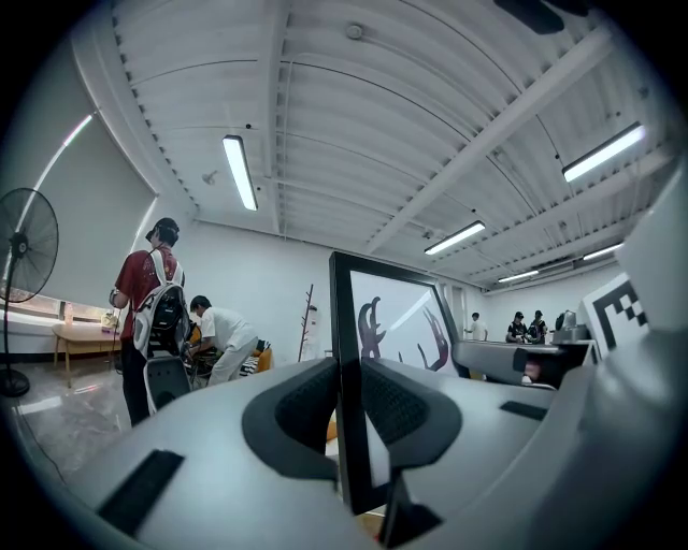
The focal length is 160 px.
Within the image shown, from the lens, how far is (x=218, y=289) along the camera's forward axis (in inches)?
101.39

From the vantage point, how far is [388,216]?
8.252 ft

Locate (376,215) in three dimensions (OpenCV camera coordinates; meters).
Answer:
(0.481, -0.998, 2.533)

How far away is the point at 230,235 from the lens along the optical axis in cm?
288.5

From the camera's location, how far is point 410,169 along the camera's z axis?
160.1 cm

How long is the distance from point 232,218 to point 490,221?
15.548ft

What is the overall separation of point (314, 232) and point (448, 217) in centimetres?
248.6

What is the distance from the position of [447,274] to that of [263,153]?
4718 mm

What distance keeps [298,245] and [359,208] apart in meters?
1.509

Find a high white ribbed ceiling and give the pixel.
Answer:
(355, 118)

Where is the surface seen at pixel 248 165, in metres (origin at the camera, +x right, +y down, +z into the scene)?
(-1.296, -1.463, 1.712)

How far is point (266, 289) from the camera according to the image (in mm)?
2851

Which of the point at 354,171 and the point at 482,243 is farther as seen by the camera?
the point at 482,243

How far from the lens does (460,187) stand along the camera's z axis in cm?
166.2

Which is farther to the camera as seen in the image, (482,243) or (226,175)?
(482,243)

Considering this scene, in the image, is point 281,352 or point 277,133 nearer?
point 277,133

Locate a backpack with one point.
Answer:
[148,312]

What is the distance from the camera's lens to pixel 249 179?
1553mm

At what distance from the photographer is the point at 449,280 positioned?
426.5 centimetres
